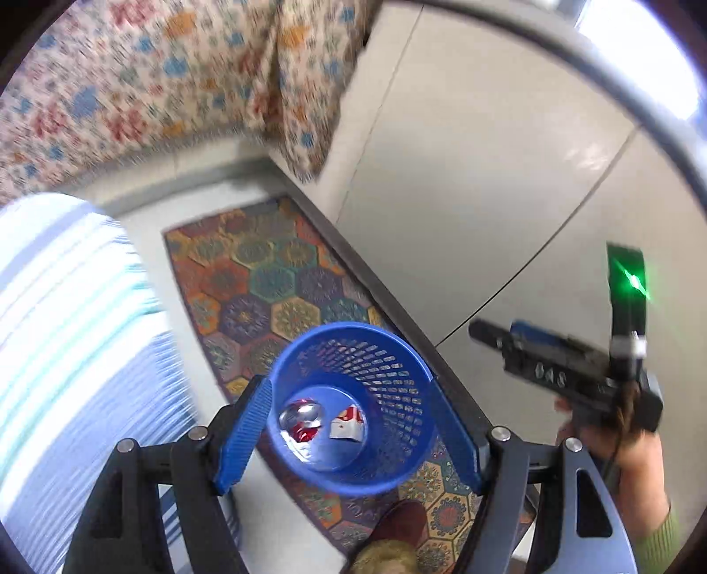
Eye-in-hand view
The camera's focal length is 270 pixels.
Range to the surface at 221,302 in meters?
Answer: 0.619
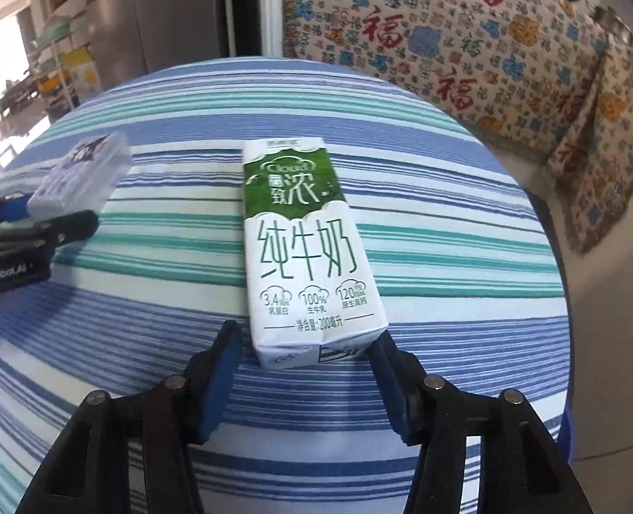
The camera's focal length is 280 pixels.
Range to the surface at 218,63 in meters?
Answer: 0.327
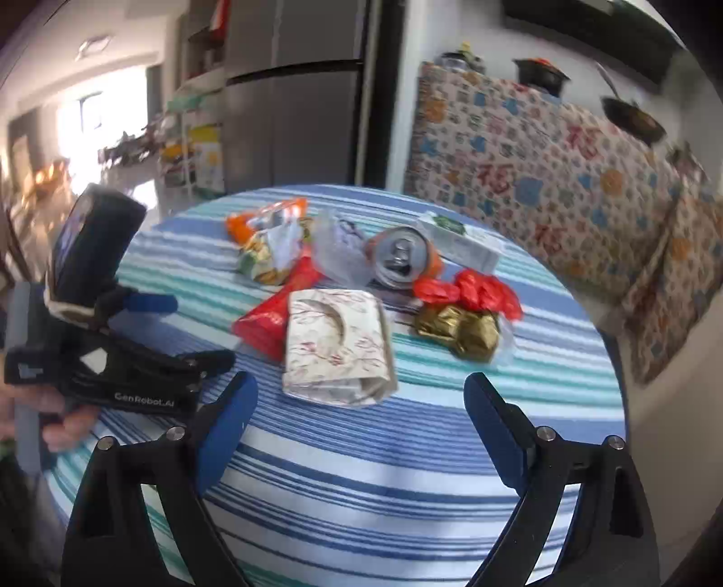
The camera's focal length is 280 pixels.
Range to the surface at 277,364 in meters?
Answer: 0.206
